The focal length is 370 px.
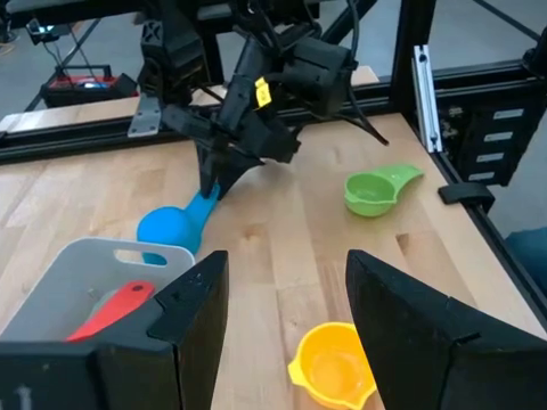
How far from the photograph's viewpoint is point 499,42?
2.623 meters

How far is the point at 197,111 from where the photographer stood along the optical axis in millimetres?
610

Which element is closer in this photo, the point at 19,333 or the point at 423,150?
the point at 19,333

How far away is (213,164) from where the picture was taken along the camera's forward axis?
439 mm

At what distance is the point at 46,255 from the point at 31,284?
0.138 ft

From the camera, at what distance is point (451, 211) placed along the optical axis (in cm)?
44.2

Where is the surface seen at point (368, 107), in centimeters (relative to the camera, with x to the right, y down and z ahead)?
(15.0, -15.5, 59.7)

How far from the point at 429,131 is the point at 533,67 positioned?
0.789 feet

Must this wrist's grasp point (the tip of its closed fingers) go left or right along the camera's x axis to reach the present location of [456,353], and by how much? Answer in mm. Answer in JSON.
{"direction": "right", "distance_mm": 25}

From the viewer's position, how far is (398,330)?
77 mm

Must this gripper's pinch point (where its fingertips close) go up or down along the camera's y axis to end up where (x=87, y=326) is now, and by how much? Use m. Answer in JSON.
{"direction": "down", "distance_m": 0.081}

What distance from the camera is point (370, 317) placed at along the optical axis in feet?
0.294

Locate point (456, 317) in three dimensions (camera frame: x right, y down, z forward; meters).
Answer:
(0.033, 0.020, 0.068)

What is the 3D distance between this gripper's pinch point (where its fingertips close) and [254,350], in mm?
255

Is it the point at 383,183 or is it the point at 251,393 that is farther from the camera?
the point at 383,183

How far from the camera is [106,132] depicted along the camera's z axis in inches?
24.00

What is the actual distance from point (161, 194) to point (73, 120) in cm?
30.0

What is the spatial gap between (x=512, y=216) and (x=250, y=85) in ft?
4.669

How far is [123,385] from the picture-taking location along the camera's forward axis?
1.62 inches

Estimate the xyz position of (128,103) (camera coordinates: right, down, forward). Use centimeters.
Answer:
(-27.8, -19.5, 68.9)

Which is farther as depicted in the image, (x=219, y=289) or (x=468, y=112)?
(x=468, y=112)

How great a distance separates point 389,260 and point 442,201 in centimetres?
11.7

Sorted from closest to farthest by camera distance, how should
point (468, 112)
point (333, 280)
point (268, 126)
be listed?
point (333, 280) < point (268, 126) < point (468, 112)

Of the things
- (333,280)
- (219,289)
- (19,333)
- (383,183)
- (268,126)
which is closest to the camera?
(219,289)

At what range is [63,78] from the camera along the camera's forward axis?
1887 millimetres

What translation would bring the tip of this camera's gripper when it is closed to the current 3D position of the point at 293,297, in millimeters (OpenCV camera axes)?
(16, 73, 264)
